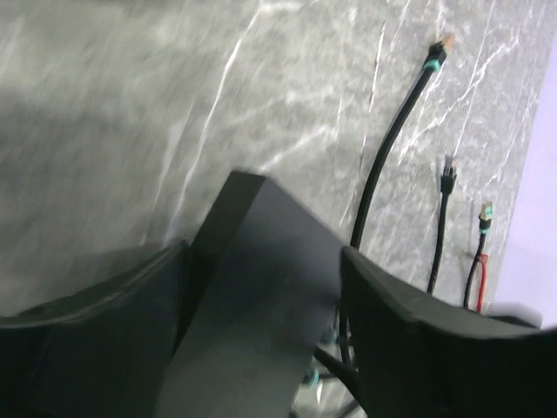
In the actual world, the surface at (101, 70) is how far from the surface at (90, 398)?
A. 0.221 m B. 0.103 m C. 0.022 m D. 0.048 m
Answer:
B
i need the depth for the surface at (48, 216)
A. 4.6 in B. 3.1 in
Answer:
A
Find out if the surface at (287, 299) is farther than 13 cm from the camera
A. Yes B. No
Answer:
A
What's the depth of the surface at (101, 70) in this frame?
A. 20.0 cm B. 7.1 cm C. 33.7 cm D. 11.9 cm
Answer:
D
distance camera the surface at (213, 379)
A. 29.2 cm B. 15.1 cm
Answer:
B
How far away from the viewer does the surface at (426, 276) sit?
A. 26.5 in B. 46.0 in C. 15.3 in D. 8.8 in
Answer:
C
